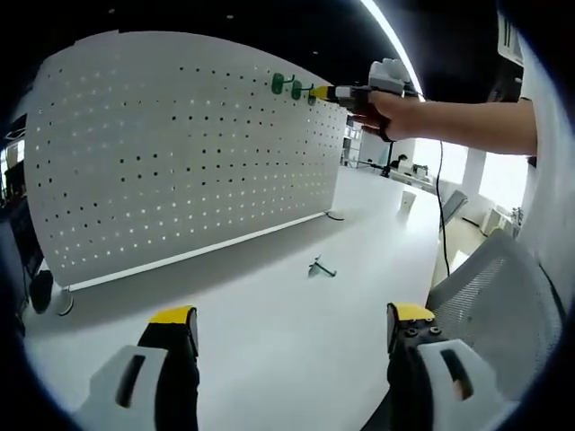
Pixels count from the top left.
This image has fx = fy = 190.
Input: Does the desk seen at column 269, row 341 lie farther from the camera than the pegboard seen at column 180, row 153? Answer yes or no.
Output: No.
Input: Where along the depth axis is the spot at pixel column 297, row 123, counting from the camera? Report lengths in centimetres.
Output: 36.5
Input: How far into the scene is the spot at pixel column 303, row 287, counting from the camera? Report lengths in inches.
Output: 11.0
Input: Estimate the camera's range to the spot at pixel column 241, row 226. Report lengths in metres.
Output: 0.368
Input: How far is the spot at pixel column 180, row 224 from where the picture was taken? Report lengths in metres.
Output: 0.271
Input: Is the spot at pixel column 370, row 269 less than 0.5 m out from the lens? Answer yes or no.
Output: Yes.
